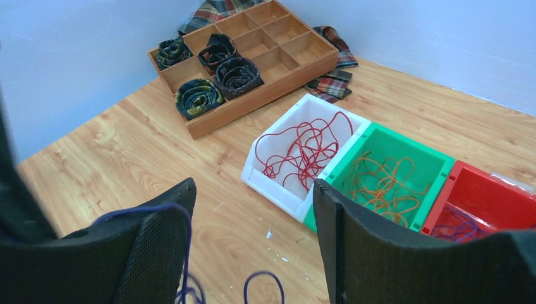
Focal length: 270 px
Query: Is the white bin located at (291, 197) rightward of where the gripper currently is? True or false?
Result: true
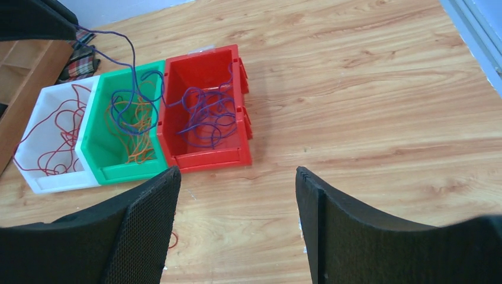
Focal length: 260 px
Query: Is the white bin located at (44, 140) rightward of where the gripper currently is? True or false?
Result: false
